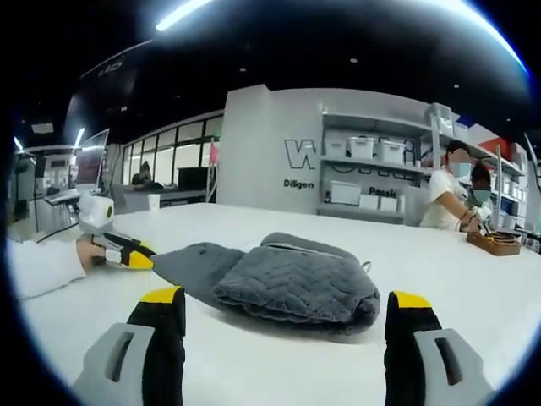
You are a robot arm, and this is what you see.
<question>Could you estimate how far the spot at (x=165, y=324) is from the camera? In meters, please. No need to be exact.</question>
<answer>roughly 0.07 m</answer>
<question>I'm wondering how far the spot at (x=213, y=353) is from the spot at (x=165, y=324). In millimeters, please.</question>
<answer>roughly 94 mm</answer>
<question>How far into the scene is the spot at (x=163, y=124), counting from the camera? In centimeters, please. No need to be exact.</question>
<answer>roughly 394 cm</answer>
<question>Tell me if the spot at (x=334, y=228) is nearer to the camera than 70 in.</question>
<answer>yes</answer>
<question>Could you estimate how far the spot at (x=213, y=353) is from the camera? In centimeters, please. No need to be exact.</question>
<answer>roughly 12 cm</answer>
